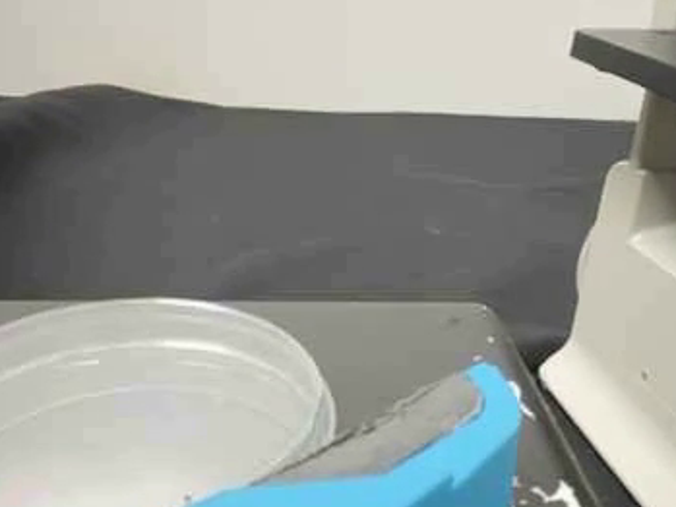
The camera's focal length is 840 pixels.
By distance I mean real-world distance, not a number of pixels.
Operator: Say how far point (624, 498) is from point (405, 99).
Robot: 0.706 m or so.
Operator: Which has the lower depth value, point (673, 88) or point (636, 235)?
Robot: That's point (673, 88).
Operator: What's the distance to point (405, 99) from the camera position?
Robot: Point (405, 99) sits about 1.005 m away.
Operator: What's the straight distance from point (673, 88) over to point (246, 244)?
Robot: Approximately 0.375 m.
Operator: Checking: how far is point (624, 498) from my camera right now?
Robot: 0.363 m from the camera.
